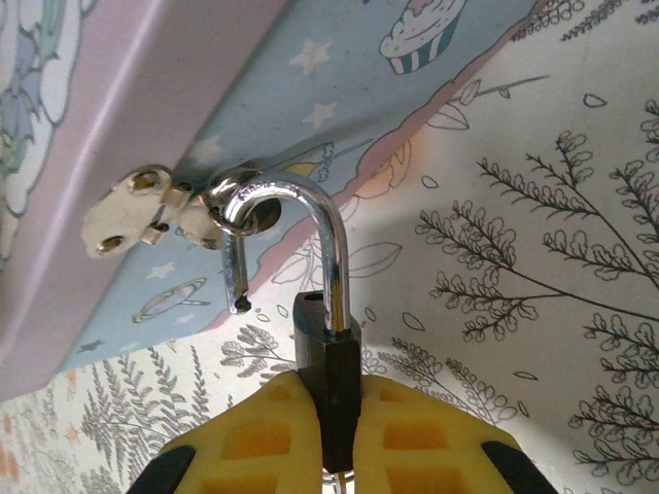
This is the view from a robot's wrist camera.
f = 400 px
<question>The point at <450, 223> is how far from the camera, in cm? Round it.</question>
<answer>10 centimeters</answer>
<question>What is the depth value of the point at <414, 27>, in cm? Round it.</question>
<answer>7 centimeters</answer>
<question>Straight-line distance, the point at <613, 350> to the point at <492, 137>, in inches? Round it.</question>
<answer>2 inches</answer>
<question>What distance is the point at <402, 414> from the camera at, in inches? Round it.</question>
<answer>3 inches</answer>
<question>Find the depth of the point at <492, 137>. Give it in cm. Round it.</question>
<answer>9 centimeters</answer>
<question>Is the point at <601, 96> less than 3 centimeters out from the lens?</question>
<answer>no</answer>
